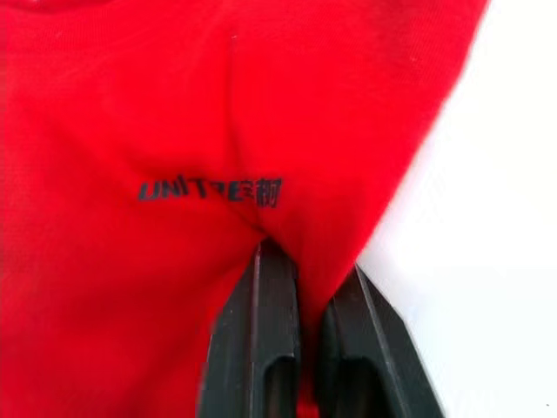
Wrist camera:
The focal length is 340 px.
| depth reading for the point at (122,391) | 8 centimeters |
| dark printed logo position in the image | (208,189) |
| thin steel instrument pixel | no thin steel instrument in view |
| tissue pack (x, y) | no tissue pack visible |
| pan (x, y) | not in this picture |
